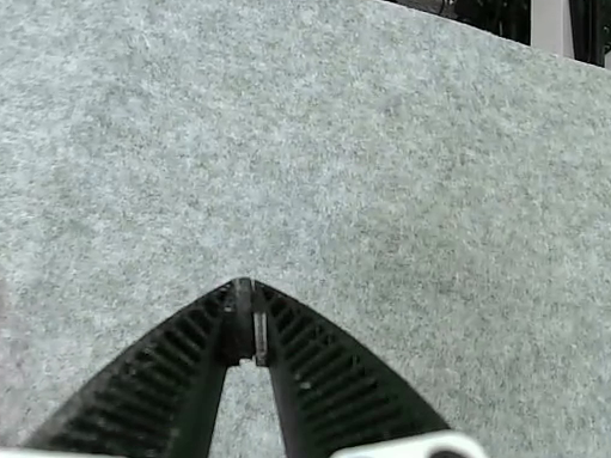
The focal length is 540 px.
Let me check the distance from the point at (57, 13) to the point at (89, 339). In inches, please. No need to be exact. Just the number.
7
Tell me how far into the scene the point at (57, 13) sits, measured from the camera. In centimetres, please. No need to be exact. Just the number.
29
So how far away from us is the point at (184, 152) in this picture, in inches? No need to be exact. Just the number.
11
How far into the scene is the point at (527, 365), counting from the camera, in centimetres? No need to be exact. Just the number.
27
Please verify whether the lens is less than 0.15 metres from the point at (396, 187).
nope
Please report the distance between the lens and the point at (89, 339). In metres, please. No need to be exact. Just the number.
0.25
